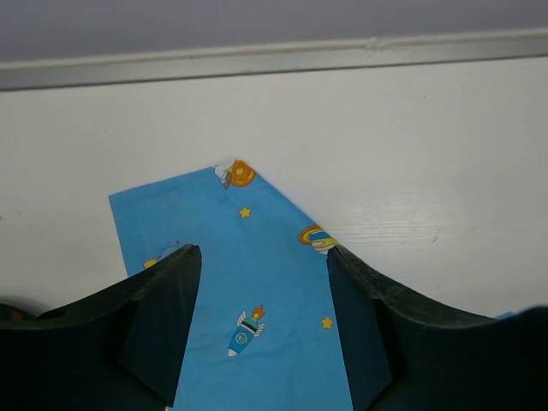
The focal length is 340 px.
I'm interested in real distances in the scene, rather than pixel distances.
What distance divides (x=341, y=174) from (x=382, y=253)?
9.3 cm

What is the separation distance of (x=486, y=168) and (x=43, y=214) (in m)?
0.47

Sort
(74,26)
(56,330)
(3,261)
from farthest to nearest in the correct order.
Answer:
1. (3,261)
2. (74,26)
3. (56,330)

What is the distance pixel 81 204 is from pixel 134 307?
1.035 ft

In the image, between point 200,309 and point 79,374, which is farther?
point 200,309

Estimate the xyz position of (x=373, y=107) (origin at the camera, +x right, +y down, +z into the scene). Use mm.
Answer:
(103, -109, 353)

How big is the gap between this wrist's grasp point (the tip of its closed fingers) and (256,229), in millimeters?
196

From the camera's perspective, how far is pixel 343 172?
35.0 cm

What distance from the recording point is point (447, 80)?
35.6cm

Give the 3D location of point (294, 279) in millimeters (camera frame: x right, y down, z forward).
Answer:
(19, 71, 343)

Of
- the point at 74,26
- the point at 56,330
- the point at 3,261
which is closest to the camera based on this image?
the point at 56,330

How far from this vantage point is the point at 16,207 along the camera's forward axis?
1.134 feet

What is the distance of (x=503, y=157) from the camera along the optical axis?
1.155 feet

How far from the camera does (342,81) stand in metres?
0.35

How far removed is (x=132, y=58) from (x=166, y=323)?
0.34 m

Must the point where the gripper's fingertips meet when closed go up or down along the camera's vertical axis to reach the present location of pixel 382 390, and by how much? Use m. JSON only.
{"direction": "down", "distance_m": 0.024}

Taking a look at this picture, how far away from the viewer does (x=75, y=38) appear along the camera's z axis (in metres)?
0.33

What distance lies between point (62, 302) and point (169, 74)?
0.860 ft

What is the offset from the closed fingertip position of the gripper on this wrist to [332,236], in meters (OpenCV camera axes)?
(0.064, 0.011, 0.196)

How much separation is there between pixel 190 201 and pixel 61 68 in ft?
0.66

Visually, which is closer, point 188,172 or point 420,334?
point 420,334

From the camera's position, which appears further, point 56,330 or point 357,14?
point 357,14

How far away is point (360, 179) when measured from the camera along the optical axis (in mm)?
349

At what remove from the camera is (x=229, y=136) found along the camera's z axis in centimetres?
35.0

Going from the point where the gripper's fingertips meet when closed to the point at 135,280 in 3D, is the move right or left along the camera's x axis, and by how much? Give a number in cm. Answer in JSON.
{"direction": "left", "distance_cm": 3.6}

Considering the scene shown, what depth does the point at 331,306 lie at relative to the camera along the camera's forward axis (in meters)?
0.34

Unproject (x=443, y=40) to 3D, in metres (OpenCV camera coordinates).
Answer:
(0.182, -0.184, 0.359)
